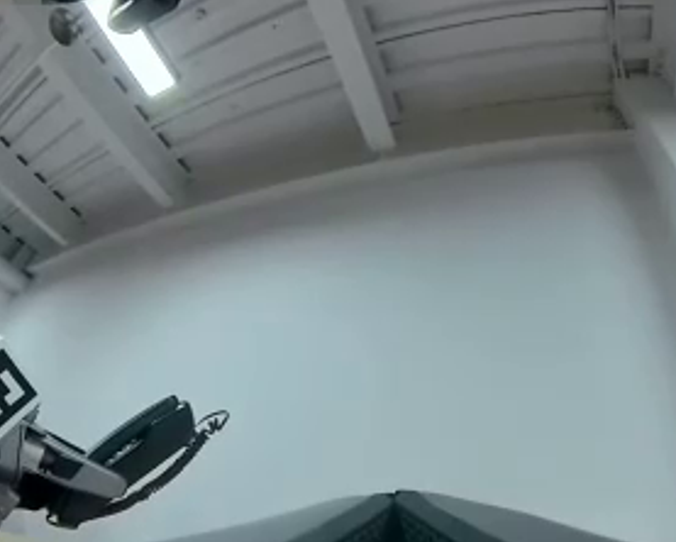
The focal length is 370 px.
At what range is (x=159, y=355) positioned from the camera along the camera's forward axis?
198.7 cm

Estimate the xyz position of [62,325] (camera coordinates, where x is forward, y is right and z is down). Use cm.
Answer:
(276.8, -230.3, 39.3)

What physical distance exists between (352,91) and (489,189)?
0.826m

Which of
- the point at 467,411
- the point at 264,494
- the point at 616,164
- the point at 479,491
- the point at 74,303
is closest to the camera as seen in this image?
the point at 479,491

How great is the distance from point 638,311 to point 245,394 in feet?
5.287

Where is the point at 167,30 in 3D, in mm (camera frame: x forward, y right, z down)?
(1970, -1032, -1415)

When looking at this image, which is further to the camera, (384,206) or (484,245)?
(384,206)

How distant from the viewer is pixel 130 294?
2.514 meters

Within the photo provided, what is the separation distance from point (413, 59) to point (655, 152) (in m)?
1.294

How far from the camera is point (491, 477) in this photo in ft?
3.115

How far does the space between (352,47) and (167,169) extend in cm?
170.9

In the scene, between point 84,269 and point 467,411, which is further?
point 84,269

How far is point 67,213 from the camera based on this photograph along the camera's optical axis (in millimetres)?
3449

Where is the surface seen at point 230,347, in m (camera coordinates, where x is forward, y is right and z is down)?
(1.769, -0.529, 0.365)

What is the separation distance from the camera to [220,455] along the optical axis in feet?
4.697

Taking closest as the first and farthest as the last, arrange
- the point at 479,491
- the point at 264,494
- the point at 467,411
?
1. the point at 479,491
2. the point at 467,411
3. the point at 264,494

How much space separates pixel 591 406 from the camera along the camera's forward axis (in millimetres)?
931

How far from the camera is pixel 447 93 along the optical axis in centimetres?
195.4

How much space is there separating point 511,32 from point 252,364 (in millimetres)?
2055

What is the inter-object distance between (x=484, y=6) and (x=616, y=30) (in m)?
0.675

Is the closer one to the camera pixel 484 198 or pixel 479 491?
pixel 479 491

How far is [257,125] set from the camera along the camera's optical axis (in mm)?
2401

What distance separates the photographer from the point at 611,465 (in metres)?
0.803
